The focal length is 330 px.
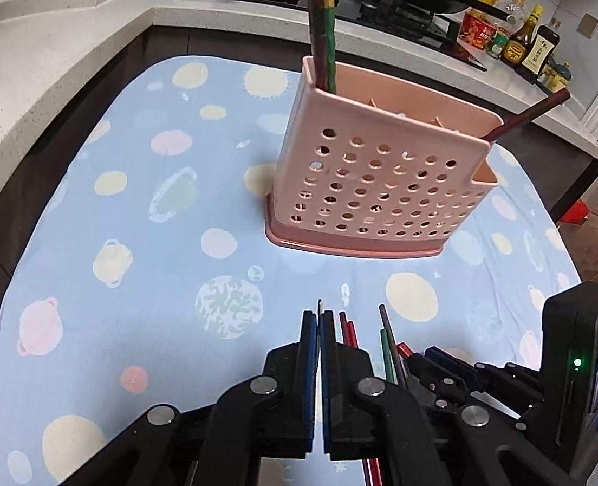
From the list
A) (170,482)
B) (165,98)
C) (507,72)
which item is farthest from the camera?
(507,72)

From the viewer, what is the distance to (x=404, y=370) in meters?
0.234

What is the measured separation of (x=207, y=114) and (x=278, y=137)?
0.315ft

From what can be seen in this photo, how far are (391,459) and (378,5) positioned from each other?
104.6 centimetres

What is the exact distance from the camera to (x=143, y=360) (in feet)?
0.658

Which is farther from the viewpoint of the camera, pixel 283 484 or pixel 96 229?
pixel 96 229

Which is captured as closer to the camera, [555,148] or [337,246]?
[337,246]

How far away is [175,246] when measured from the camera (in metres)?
0.258

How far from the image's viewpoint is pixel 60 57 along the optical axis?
12.07 inches

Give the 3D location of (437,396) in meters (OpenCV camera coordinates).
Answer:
(0.087, 0.099, 0.183)

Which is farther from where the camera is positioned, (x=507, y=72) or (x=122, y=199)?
(x=507, y=72)

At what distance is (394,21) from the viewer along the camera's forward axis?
2.301 ft

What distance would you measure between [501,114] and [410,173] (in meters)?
0.678

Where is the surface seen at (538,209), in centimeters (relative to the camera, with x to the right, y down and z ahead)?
(40.3, -5.4, 45.5)

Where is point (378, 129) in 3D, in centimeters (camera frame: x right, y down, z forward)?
(4.9, -7.0, 19.4)

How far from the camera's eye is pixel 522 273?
0.347 meters

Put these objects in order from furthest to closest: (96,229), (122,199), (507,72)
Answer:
(507,72) > (122,199) > (96,229)

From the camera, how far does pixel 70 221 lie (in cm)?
24.3

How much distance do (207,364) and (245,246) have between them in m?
0.105

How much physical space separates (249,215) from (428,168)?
0.524 ft

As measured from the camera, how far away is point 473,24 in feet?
2.730

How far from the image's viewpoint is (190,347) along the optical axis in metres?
0.216

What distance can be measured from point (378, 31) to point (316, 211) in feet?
1.937
